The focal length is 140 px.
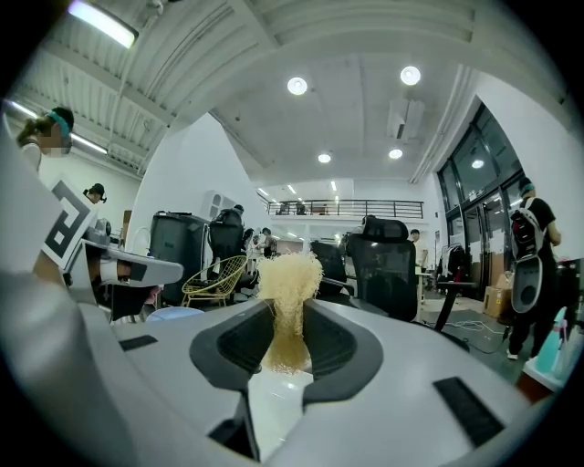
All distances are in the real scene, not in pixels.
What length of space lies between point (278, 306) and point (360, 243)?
89.5cm

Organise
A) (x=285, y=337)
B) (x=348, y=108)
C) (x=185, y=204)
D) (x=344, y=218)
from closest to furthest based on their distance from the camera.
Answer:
1. (x=285, y=337)
2. (x=185, y=204)
3. (x=348, y=108)
4. (x=344, y=218)

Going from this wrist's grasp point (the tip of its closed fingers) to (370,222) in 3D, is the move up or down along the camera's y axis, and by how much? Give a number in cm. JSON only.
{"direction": "up", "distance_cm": 12.3}

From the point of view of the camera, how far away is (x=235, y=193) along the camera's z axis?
3458mm

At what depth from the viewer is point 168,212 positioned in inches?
44.30

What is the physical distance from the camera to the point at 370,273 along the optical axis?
0.761 metres

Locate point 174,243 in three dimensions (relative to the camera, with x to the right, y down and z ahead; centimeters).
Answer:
(-115.7, 10.8, 113.0)

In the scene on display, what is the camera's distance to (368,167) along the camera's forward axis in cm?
536.0

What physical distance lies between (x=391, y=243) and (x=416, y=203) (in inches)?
232.30

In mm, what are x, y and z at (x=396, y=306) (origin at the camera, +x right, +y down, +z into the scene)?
(639, 455, 658)

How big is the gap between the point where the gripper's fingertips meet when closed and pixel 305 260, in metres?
0.035

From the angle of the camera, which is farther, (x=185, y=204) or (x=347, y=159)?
(x=347, y=159)

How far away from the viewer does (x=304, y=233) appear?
6.206 metres

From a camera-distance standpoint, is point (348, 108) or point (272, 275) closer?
point (272, 275)

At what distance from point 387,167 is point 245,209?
6086 millimetres

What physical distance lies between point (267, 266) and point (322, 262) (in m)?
1.222

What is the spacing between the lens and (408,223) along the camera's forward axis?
444.4 centimetres

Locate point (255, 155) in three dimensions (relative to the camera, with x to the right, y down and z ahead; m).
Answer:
(-1.899, -4.030, 6.574)

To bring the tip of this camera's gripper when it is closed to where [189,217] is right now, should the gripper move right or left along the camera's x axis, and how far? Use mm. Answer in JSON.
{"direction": "left", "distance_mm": 1055}

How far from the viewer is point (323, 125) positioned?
4421mm

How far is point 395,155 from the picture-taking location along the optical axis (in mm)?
4008

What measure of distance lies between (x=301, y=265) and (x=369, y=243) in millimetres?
907

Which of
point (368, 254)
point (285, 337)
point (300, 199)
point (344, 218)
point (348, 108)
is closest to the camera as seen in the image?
point (285, 337)

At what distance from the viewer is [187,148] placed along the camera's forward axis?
198.7cm

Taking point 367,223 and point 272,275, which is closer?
point 272,275

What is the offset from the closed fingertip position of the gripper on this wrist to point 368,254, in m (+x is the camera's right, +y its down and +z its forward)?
(0.502, 0.094, 0.710)

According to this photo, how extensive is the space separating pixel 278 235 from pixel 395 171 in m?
6.336
